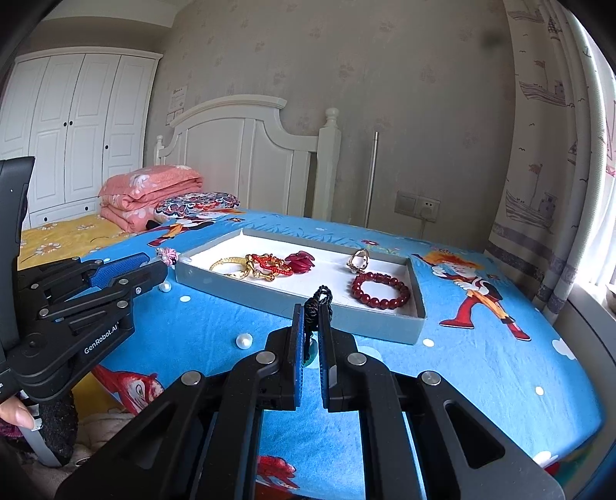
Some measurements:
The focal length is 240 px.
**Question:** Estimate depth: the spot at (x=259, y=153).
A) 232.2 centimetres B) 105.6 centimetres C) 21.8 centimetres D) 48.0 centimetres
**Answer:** B

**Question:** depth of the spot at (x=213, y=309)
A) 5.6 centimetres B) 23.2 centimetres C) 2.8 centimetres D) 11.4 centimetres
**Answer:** B

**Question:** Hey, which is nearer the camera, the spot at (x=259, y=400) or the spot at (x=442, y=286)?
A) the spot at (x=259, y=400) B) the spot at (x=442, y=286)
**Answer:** A

